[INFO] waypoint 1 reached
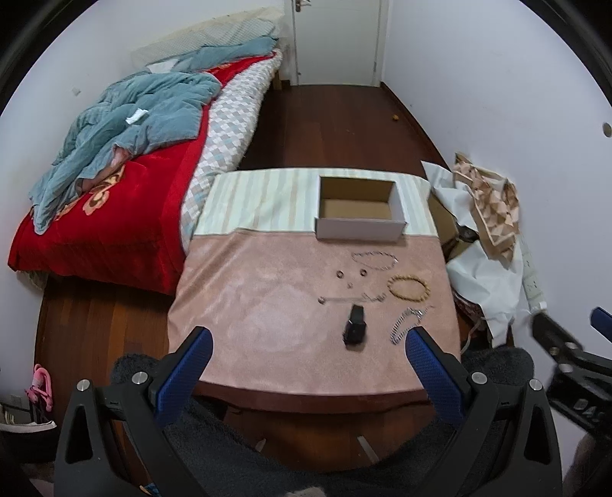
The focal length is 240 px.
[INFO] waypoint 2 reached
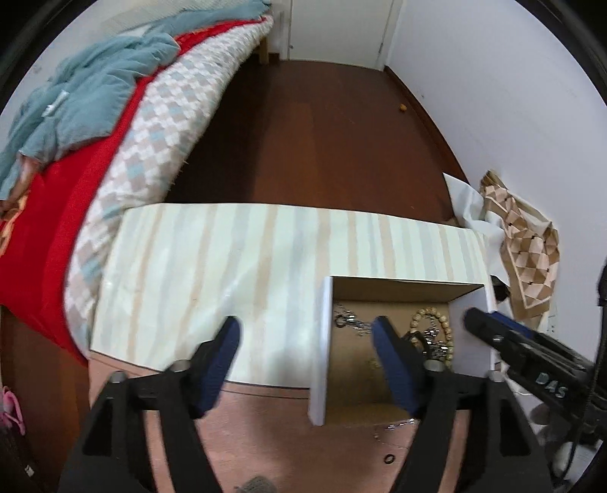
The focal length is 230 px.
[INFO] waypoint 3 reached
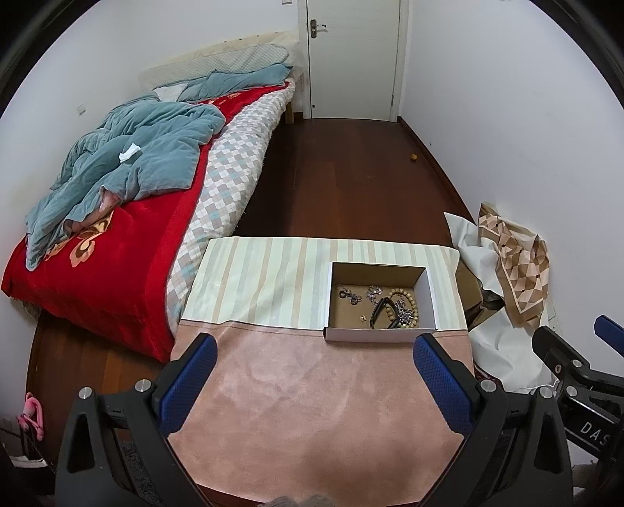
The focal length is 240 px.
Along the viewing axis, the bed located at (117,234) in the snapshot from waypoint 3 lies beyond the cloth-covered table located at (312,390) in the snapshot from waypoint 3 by 14 cm.
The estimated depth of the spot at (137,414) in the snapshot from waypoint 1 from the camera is 4 cm.
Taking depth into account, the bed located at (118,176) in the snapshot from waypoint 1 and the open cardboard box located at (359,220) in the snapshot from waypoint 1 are 82 cm apart.
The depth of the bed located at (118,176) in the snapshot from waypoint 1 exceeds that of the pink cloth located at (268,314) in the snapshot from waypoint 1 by 18 cm.
